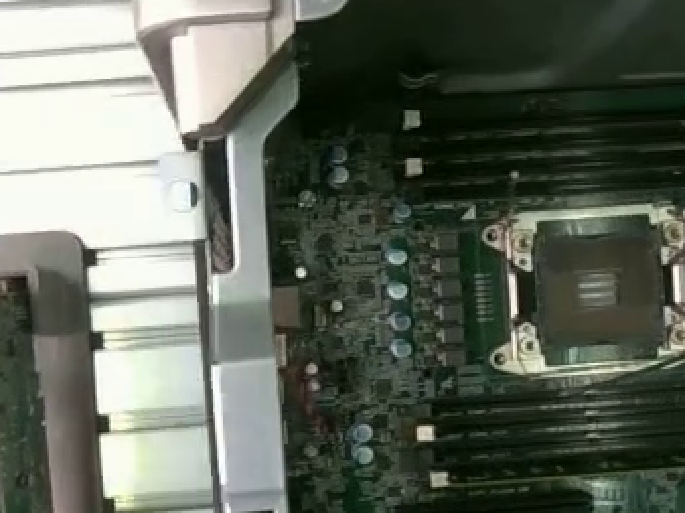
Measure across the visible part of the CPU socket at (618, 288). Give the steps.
Actual span ≈ 8.0 cm
Edges: (508, 295), (683, 284)
Span in pixels = √((683 − 508)² + (295 − 284)²) = 175 px
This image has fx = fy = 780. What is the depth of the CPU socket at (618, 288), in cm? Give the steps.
Depth = focal length × actual span ÷ span in pixels = 780 × 8.0 ÷ 175 = 35.7 cm
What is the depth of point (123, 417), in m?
0.371
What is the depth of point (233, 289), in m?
0.218
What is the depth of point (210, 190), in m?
0.217
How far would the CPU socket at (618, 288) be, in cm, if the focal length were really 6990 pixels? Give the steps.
Depth = focal length × actual span ÷ span in pixels = 6990 × 8.0 ÷ 175 = 319.5 cm
